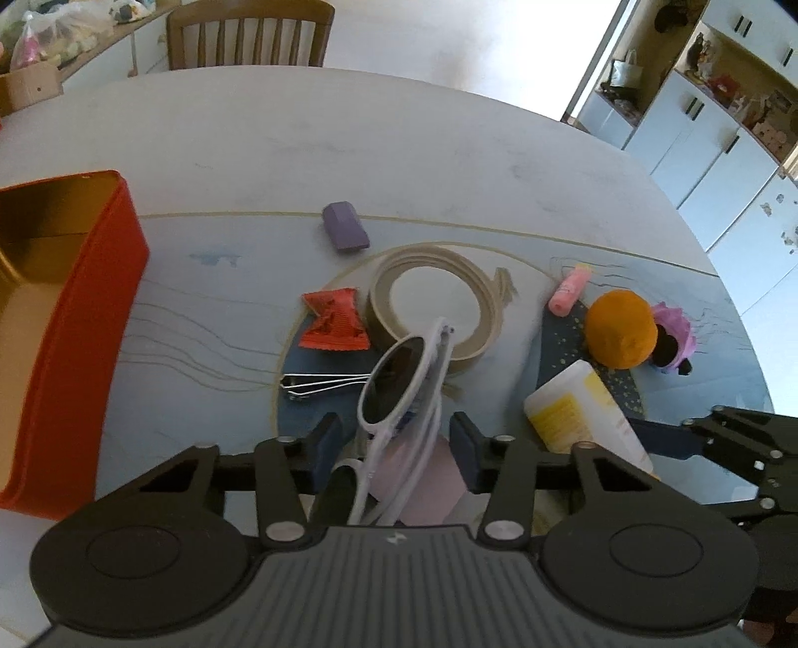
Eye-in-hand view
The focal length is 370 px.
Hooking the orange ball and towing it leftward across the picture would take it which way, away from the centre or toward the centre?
toward the centre

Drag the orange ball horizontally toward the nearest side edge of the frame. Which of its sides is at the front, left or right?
right

